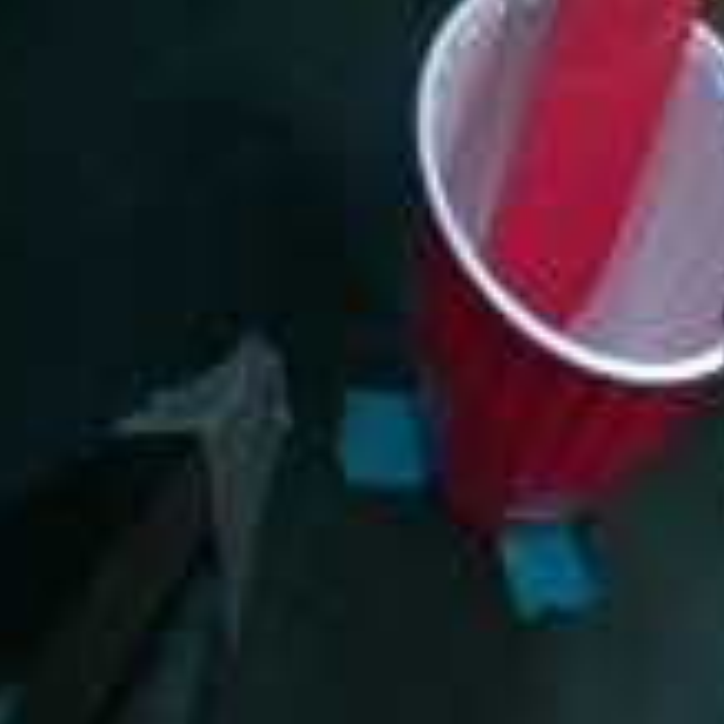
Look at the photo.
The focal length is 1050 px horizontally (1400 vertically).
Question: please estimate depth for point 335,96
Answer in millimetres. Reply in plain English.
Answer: Its depth is about 399 millimeters.

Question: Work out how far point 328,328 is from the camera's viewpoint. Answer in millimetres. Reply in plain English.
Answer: It's about 359 millimeters away.

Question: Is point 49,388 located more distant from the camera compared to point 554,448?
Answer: Yes

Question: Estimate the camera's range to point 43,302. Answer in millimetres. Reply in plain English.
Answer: It's roughly 353 millimeters from the lens.

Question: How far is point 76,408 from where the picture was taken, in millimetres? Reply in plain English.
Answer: Maybe 340 millimeters.

